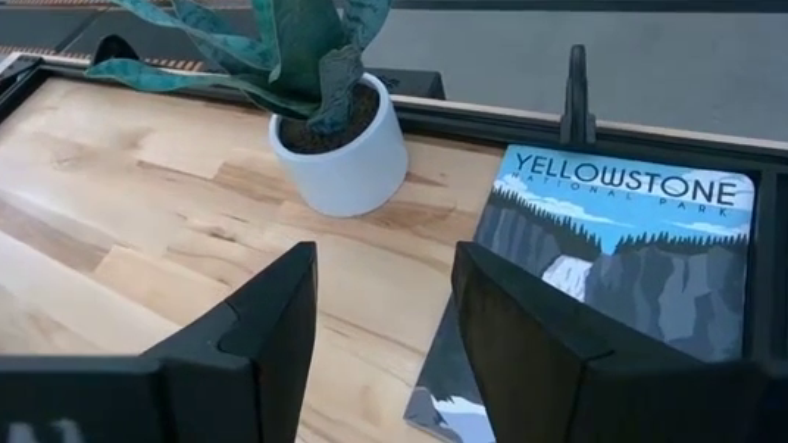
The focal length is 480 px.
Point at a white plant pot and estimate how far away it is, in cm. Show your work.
Pixel: (346, 178)
Edge pixels: (289, 177), (398, 128)
Size in the image = √((398 - 289)² + (177 - 128)²) = 120 px
Actual size ≈ 9.3 cm
Depth = focal length · actual size / size in the image = 480 · 9.3 / 120 = 37.2 cm
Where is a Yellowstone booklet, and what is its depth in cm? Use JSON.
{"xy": [627, 230], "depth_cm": 31.6}
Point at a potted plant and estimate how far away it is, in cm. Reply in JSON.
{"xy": [294, 69], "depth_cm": 27.6}
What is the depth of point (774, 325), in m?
0.257
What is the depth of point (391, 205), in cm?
39.3
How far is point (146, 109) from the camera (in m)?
0.595
